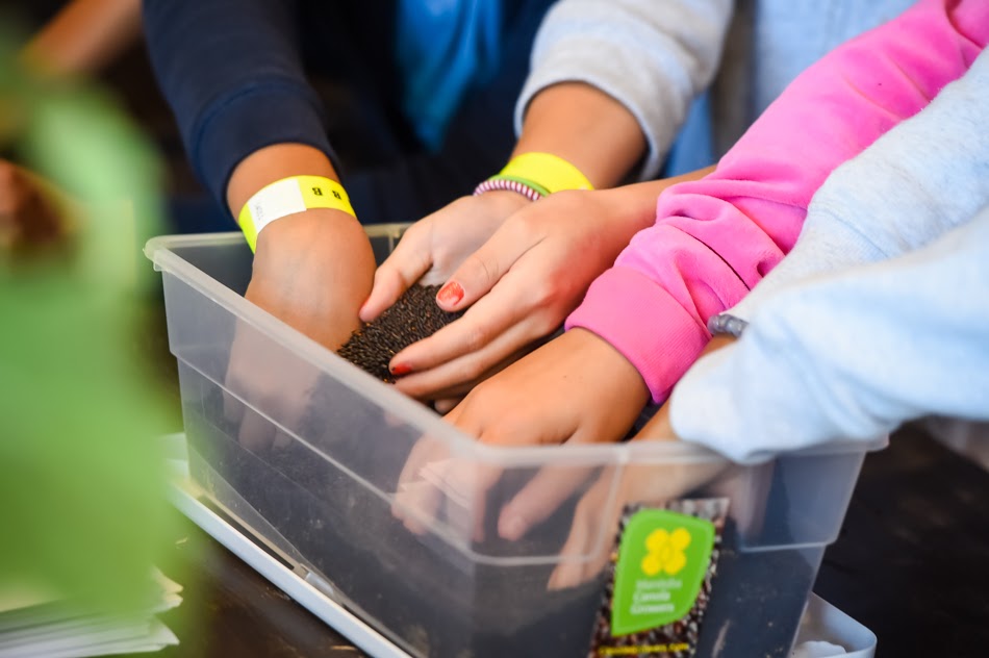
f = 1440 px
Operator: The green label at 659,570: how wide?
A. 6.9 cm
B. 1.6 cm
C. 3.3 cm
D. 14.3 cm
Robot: C.
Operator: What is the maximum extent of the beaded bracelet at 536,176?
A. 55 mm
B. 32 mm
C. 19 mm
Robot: A.
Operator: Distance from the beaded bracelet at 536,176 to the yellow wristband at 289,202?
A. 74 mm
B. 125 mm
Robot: B.
